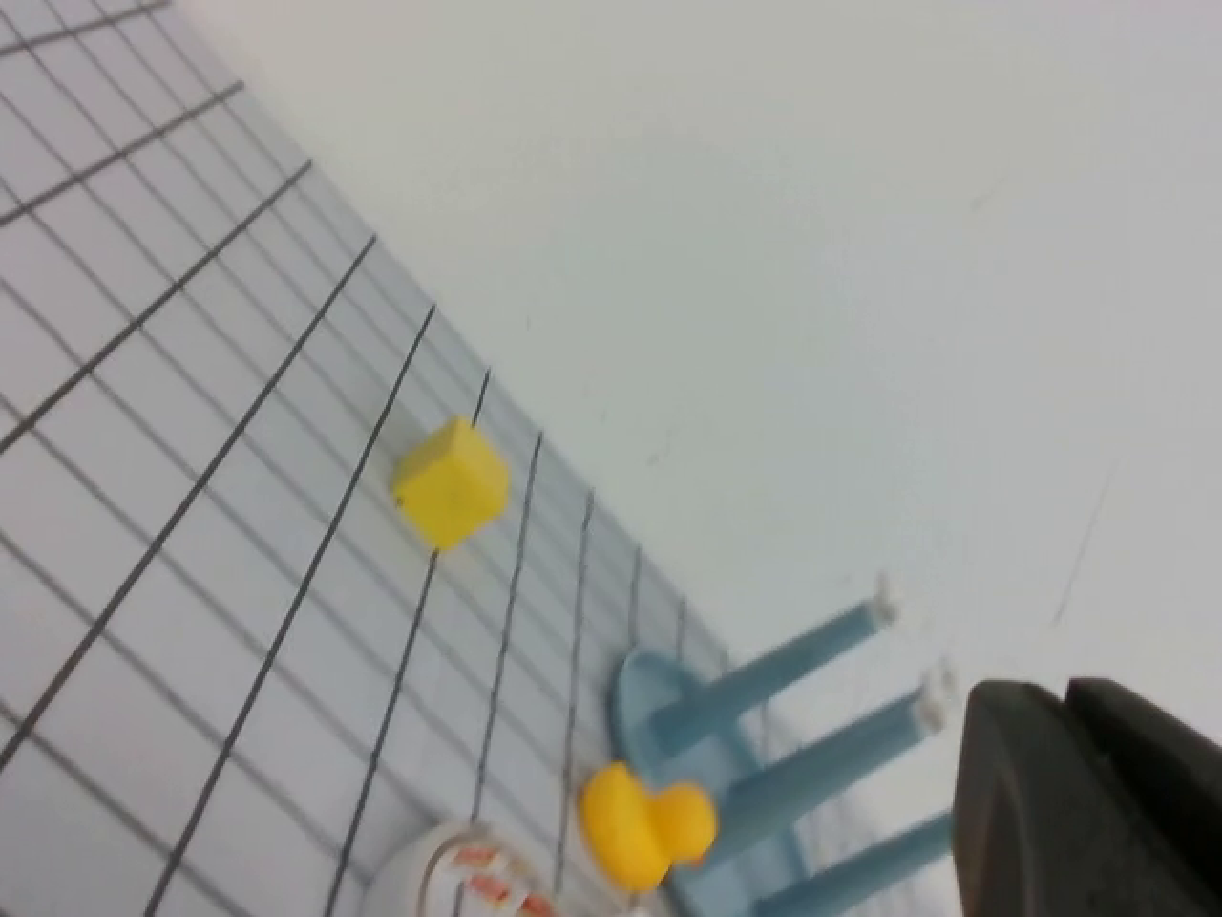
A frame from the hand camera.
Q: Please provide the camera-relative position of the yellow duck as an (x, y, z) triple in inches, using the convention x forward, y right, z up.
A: (18.3, 0.4, -5.7)
